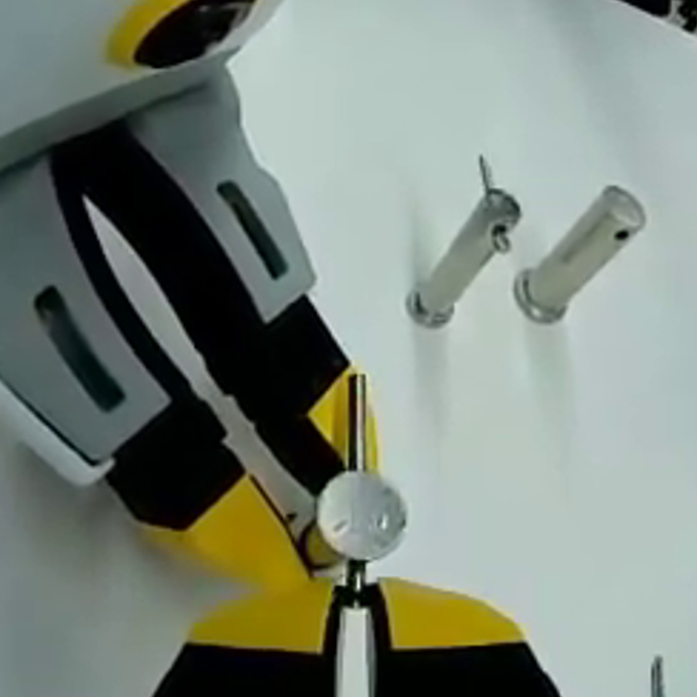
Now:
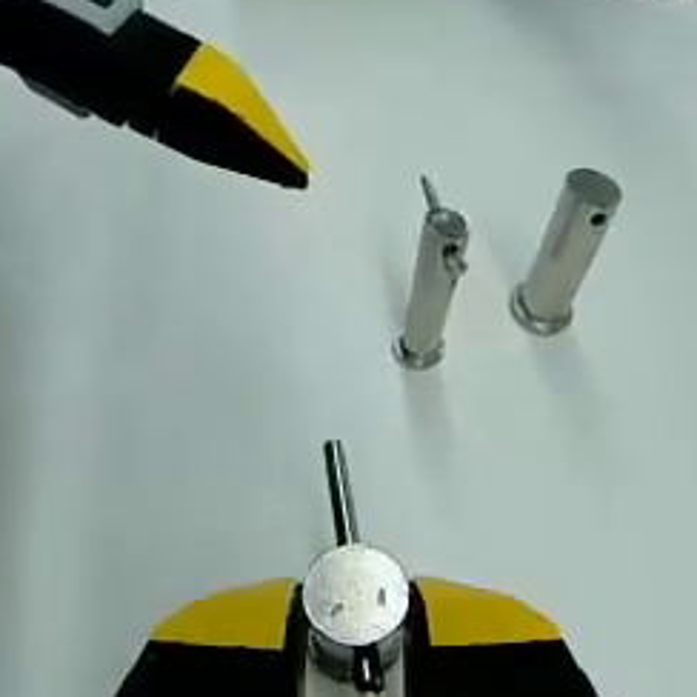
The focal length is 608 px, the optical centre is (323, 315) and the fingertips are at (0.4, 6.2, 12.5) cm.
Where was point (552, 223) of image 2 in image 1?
[576, 225]
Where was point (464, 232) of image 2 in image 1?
[515, 217]
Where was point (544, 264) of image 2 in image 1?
[556, 259]
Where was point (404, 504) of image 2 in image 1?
[402, 444]
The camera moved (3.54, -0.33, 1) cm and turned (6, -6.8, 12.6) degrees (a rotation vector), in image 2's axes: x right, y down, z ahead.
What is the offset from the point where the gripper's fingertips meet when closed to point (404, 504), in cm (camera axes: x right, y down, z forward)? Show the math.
Match in image 1: (402, 444)
Lens distortion: small
Without the rotation = (402, 444) rotated by (-6, 6.8, -12.6) degrees = (515, 486)
Disparity in x = 515 - 404 = 111 px
Pixels from centre = 515 - 323 = 192 px
Depth = (focal length · move right - pixels from centre · move ahead) / disparity = (608 · 3.54 - 192 · 1) / 111 = (2152.32 - 192) / 111 = 1960.32 / 111 = 17.7 cm
Right of the camera ≈ 2.5 cm
Down from the camera ≈ 5.7 cm
From the fingertips = (right, down, depth) - fingertips = (2.5, 5.7, 17.7) - (0.4, 6.2, 12.5) = (2.1, -0.5, 5.2) cm
Would the fingertips close on that exact spot? no
